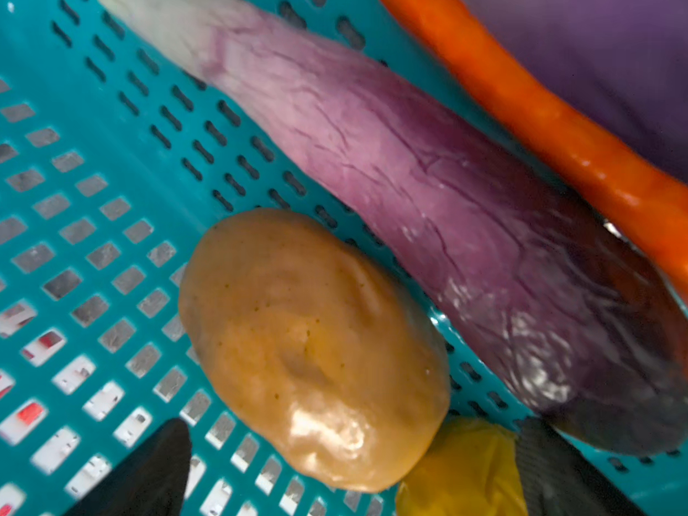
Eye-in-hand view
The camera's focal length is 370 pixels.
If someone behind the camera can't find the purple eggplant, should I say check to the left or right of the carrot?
Left

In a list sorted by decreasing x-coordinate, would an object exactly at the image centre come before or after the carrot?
After

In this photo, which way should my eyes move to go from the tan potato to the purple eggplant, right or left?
Right

